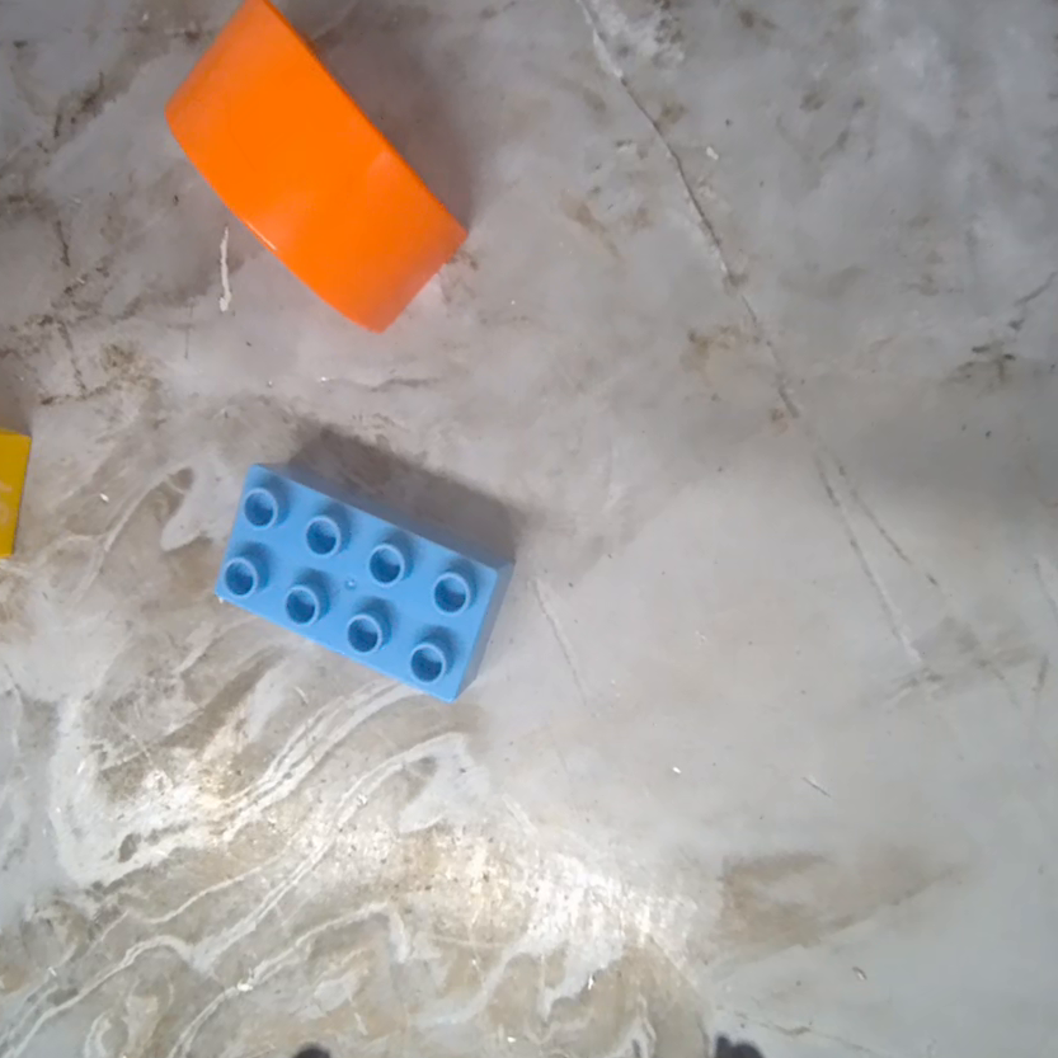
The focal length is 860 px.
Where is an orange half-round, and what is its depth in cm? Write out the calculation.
Pixel: (283, 146)
Opposite edges: (245, 222), (366, 119)
Size in pixels = √((366 - 245)² + (222 - 119)²) = 159 px
Physical size ≈ 3.1 cm
Distance from the camera = focal length · physical size / size in pixels = 860 · 3.1 / 159 = 16.8 cm
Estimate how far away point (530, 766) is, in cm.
21.8
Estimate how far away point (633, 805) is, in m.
0.215
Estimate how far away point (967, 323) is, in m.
0.186
